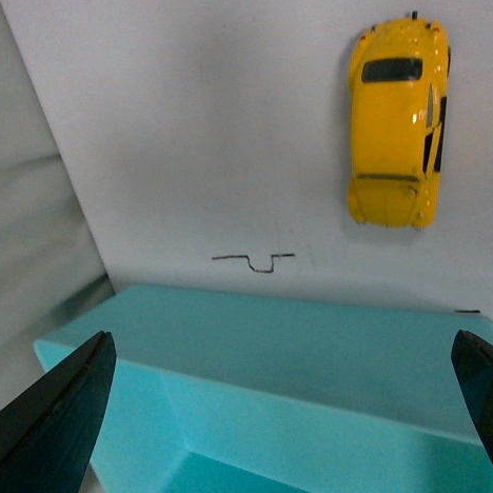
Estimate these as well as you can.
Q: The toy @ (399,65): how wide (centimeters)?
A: 4.6
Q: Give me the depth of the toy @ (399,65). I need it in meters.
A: 0.185
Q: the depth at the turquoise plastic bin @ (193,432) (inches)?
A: 18.2
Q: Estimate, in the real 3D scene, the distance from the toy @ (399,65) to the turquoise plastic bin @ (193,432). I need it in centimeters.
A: 41.7
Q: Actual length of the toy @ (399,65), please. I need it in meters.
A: 0.101
